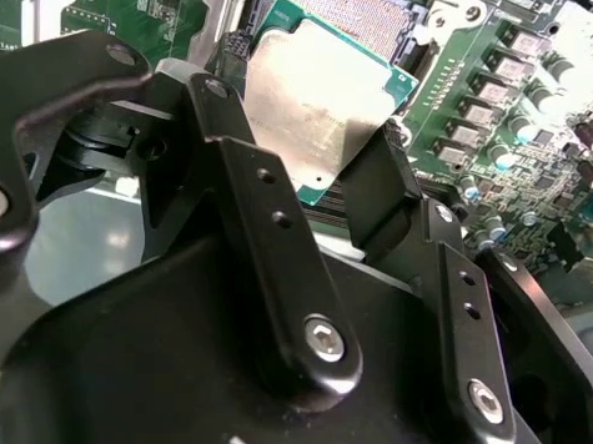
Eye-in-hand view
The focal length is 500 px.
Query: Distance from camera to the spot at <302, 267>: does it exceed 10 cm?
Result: no
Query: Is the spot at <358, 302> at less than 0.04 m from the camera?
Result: no
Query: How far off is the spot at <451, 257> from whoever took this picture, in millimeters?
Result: 108 mm
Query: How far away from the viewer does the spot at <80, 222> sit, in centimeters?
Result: 20.7 cm
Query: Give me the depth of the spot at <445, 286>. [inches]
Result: 3.9 in
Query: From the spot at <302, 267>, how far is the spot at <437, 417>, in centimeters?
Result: 3.0 cm
